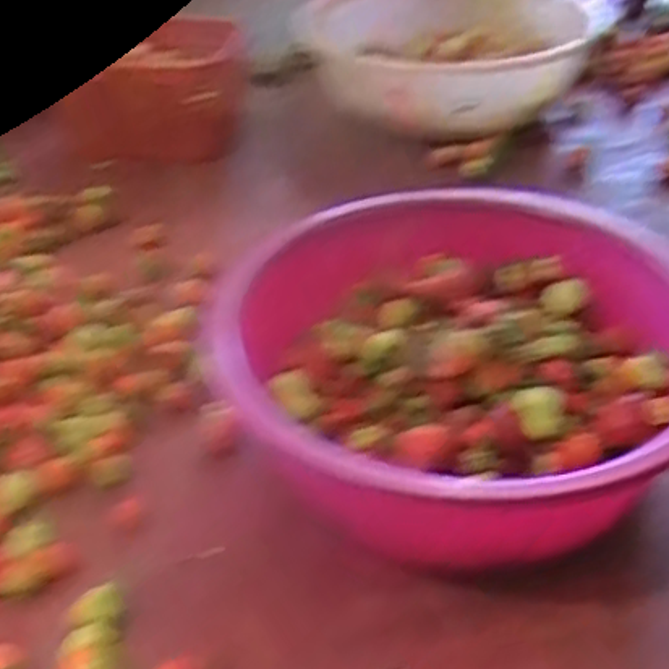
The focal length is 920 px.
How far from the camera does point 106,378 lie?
0.729 meters

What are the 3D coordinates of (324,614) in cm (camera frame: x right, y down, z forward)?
(-0.6, 16.6, 54.0)

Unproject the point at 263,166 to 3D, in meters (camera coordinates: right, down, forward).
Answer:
(-0.080, -0.188, 1.043)

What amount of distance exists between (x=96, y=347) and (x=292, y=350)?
0.171 metres

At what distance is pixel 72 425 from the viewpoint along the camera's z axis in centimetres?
66.2

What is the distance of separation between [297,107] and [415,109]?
0.533ft

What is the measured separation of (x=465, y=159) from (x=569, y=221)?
341 mm

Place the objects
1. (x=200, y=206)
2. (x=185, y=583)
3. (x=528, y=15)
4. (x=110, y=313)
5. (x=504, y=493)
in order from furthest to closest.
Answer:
1. (x=528, y=15)
2. (x=200, y=206)
3. (x=110, y=313)
4. (x=185, y=583)
5. (x=504, y=493)

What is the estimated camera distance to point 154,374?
28.15 inches

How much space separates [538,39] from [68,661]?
2.894 feet

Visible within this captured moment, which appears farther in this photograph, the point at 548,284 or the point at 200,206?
the point at 200,206

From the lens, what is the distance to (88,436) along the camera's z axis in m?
0.654

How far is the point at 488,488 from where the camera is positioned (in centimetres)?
48.7

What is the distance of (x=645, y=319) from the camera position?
0.643 meters

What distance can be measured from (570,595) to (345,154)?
611 millimetres

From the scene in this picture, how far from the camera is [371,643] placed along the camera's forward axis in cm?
52.2

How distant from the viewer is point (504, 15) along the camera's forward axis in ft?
3.780

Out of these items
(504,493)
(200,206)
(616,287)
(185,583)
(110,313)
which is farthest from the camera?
(200,206)

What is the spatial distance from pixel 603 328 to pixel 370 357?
0.585ft

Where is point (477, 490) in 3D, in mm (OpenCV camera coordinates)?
(76, 83, 487)

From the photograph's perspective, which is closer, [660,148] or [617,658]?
[617,658]

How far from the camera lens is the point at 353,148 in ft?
3.370

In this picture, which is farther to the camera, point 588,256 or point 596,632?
point 588,256
